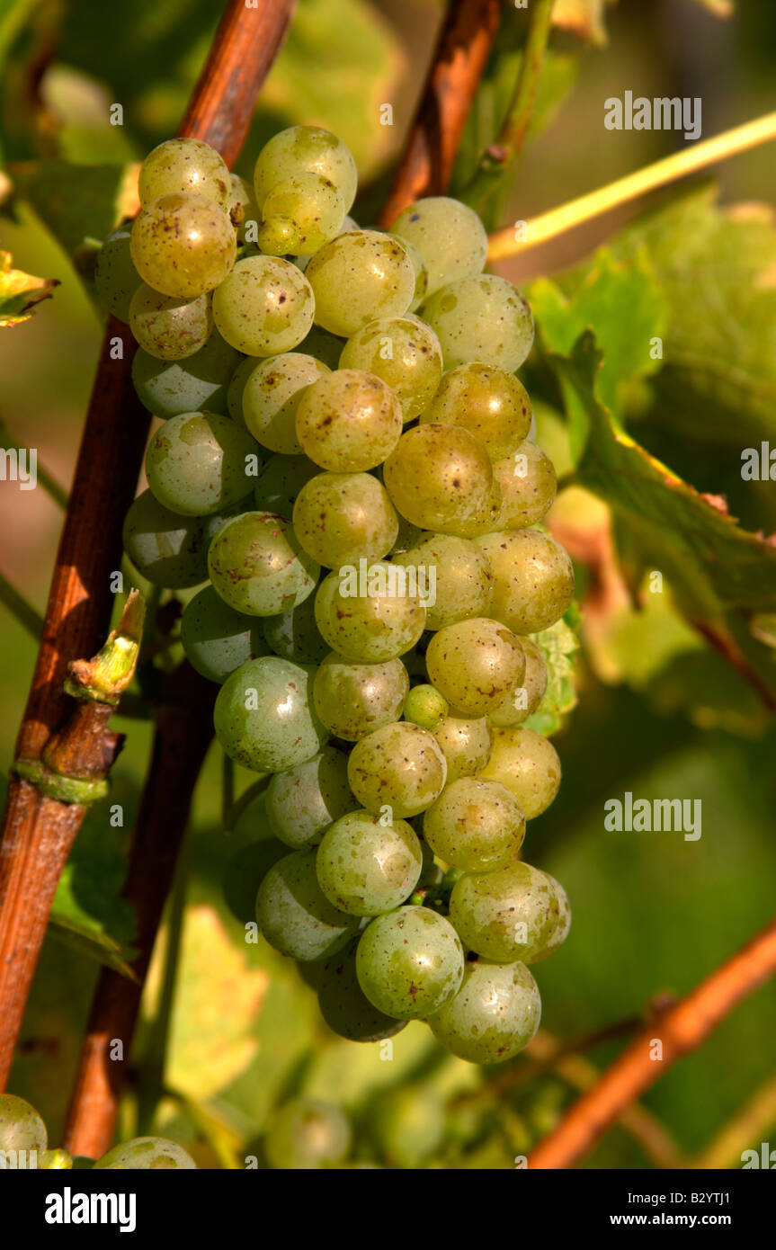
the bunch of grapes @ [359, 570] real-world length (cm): 12
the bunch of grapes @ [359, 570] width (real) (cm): 5
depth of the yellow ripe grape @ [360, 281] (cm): 22
